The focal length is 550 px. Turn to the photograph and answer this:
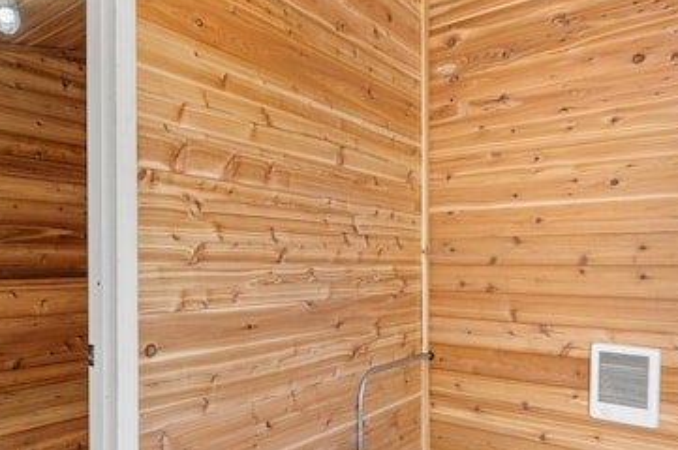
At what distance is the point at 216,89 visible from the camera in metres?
1.67

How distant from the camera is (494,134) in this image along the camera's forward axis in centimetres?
263

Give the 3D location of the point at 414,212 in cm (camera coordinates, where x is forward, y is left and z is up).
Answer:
(268, -34, 5)

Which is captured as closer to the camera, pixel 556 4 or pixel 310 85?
pixel 310 85

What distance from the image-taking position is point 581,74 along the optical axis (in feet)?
8.05

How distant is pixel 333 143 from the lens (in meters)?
2.16

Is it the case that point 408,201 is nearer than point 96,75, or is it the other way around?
point 96,75

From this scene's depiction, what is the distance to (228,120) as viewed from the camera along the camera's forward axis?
1708mm

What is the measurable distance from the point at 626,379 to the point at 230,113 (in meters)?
1.85

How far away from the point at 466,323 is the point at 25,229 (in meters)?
2.29

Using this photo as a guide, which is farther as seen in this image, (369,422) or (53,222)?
(53,222)

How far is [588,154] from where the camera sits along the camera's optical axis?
7.93ft

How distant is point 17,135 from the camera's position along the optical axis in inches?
108

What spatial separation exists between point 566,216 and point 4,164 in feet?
8.79

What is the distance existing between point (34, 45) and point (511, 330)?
9.11 feet

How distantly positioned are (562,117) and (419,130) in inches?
23.8

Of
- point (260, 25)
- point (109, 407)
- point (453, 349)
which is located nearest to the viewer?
point (109, 407)

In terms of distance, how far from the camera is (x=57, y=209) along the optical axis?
2901mm

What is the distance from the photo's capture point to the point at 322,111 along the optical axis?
211 cm

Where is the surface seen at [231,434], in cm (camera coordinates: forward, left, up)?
(167, 34, -66)

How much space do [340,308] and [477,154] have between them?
1021mm

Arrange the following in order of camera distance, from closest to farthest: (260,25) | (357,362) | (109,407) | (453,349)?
(109,407)
(260,25)
(357,362)
(453,349)

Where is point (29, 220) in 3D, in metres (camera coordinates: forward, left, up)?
(2.77, 1.65, 0.03)
